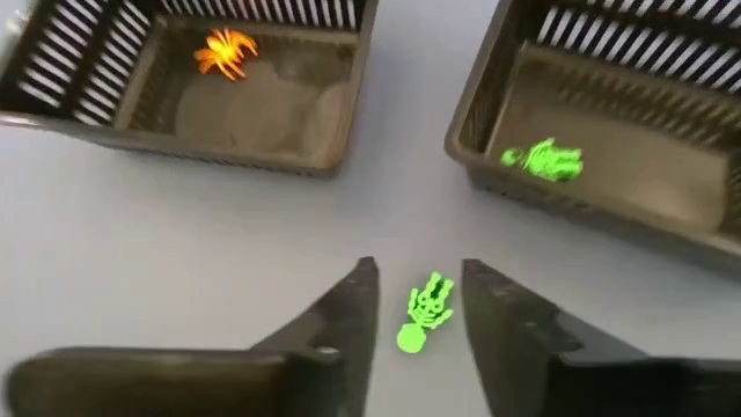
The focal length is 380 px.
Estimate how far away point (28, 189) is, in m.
0.199
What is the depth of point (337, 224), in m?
0.180
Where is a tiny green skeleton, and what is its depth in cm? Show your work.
Pixel: (428, 313)
Endpoints: (416, 353), (439, 275)
Size in the image = √((439 - 416)² + (353 - 275)²) = 81 px
Physical size ≈ 3.4 cm
Distance from the camera = focal length · physical size / size in the image = 380 · 3.4 / 81 = 16.0 cm
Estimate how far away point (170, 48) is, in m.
0.214
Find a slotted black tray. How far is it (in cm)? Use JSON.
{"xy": [606, 75], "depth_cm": 18.6}
